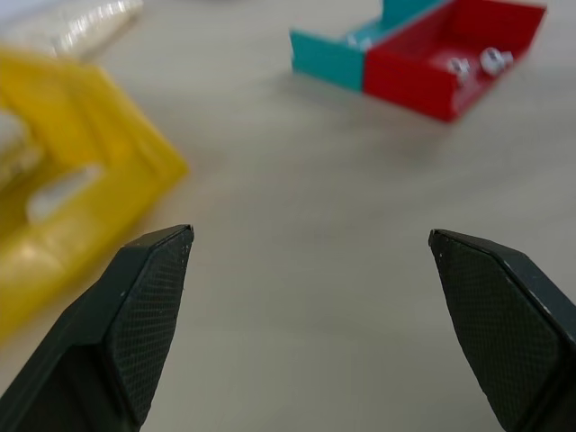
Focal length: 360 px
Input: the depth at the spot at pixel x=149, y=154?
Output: Around 20.3 cm.
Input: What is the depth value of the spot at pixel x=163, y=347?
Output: It's roughly 7.7 cm from the lens.
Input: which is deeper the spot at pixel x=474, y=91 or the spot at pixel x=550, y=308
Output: Looks like the spot at pixel x=474, y=91.
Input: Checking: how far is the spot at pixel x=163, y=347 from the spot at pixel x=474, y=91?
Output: Roughly 32.3 cm in a straight line.
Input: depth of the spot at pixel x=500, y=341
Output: 7.0 cm from the camera.
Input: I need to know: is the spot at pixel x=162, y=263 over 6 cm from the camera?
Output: Yep
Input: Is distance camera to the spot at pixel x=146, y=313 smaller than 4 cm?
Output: Nope
